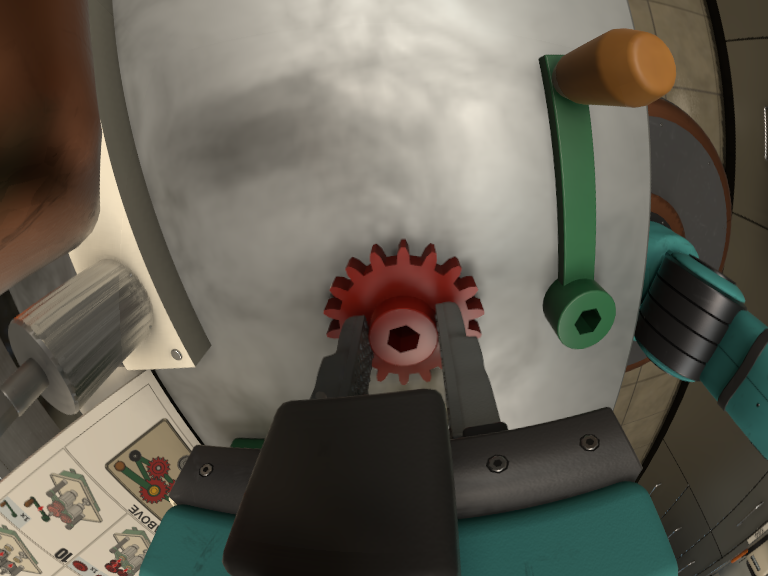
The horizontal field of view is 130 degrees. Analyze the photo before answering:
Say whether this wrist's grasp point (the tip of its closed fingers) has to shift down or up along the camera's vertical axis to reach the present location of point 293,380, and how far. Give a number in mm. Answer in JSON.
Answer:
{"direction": "down", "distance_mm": 39}

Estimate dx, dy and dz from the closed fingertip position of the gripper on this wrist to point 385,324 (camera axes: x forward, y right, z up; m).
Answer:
(-0.011, -0.009, 0.002)

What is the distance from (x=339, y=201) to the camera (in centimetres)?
14.8

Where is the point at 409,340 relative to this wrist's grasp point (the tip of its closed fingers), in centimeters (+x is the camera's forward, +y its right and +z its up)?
(0.2, 0.3, -0.7)

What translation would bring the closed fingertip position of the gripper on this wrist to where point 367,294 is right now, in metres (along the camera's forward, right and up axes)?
(-0.004, -0.017, 0.015)

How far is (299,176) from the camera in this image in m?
0.143

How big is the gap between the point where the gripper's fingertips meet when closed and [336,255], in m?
0.047

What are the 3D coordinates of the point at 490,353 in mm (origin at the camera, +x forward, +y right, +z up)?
(180, 60, -37)

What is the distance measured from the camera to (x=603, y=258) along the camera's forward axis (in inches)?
5.91

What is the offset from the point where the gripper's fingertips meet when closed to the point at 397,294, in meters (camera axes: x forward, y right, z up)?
(-0.005, -0.003, 0.015)

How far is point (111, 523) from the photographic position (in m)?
0.158

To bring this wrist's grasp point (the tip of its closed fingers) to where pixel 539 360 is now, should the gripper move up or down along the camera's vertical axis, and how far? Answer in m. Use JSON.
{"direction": "down", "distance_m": 0.024}

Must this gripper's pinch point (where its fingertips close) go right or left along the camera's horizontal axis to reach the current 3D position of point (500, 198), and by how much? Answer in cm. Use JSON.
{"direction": "right", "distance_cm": 4.3}

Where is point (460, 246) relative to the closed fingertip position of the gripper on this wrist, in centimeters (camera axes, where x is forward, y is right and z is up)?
(-0.4, 2.6, 3.8)

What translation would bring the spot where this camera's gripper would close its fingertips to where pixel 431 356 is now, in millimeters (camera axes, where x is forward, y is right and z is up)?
(10, 15, -16)

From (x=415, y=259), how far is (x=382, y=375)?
6.5 cm

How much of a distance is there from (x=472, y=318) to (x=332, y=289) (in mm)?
67

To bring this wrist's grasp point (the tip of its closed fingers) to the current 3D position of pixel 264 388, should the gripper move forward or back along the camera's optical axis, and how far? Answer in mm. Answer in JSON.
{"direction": "forward", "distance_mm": 46}

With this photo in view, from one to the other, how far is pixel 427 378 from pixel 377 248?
75 millimetres

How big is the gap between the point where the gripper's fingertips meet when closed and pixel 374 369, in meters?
0.045
